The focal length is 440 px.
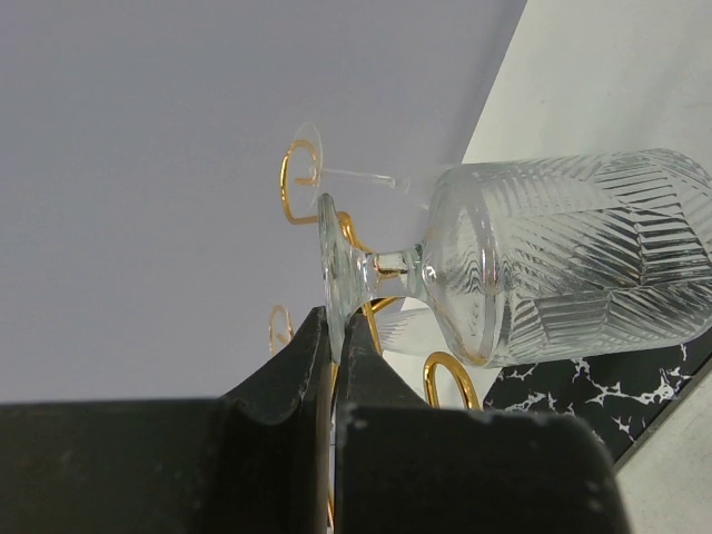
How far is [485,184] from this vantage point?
0.420 feet

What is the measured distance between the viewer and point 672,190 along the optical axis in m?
0.124

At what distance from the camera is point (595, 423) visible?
1.232ft

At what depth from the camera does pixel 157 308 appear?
56.6cm

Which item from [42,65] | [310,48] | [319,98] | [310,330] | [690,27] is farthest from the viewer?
[319,98]

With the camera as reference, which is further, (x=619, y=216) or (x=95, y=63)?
(x=95, y=63)

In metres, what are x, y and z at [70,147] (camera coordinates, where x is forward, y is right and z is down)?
(0.425, -0.278, -0.122)

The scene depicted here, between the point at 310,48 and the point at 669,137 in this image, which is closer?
the point at 669,137

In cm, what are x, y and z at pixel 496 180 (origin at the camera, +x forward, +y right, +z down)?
(12.9, 4.2, -2.7)

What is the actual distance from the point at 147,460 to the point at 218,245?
1.773 feet

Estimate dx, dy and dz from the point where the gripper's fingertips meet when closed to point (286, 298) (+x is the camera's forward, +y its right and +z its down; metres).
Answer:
(0.487, -0.092, 0.022)

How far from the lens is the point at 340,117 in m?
0.508

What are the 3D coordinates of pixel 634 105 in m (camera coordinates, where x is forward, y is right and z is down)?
(0.372, 0.242, -0.143)

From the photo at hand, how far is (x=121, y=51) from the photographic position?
0.397 meters

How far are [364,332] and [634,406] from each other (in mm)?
330

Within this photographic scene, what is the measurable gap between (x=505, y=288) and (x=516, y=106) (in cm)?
44.5

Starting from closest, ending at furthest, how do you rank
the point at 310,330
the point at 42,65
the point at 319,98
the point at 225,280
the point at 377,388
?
the point at 377,388, the point at 310,330, the point at 42,65, the point at 319,98, the point at 225,280

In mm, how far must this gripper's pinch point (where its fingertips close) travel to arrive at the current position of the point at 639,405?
315

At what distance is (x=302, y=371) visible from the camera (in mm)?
92

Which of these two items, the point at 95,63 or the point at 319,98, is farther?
the point at 319,98

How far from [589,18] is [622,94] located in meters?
0.092

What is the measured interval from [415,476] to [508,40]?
1.931 ft

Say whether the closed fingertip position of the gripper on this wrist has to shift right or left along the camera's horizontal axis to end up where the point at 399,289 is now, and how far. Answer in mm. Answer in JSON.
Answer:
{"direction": "right", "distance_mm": 21}

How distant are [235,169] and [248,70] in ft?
0.354

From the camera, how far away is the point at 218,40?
16.52 inches

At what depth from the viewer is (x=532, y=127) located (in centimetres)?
47.3

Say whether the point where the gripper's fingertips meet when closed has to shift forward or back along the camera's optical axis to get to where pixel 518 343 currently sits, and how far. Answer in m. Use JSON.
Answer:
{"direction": "back", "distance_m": 0.020}
